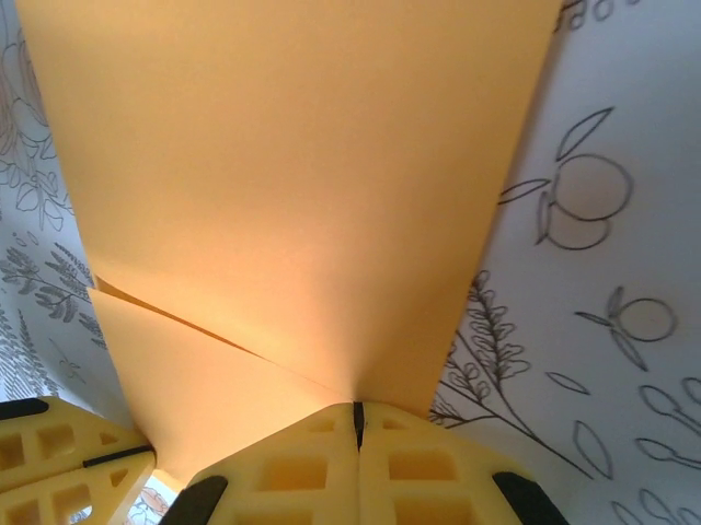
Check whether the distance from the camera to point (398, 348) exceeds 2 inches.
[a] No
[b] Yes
b
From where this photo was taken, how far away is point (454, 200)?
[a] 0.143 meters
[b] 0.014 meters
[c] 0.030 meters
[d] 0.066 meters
d
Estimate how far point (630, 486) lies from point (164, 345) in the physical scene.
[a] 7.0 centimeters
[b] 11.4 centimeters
b
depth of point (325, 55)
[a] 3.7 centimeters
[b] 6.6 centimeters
b
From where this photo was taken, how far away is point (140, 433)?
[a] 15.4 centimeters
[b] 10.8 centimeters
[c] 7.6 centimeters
a
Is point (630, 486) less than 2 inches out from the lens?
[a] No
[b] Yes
a
